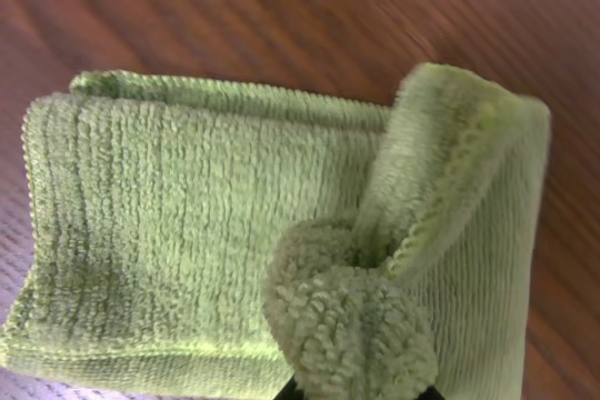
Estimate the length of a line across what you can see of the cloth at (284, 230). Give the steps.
Real size: about 17.3 cm
Edges: (33, 226), (534, 234)
Size in the image = sqrt((534 - 33)^2 + (234 - 226)^2) = 501 px
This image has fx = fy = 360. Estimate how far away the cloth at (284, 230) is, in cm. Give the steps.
Depth = focal length * real size / size in the image = 360 * 17.3 / 501 = 12.4 cm
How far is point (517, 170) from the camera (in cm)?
12.4
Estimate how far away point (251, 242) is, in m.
0.124
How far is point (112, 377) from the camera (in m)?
0.121
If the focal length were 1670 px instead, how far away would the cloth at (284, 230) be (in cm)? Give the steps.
Depth = focal length * real size / size in the image = 1670 * 17.3 / 501 = 57.7 cm
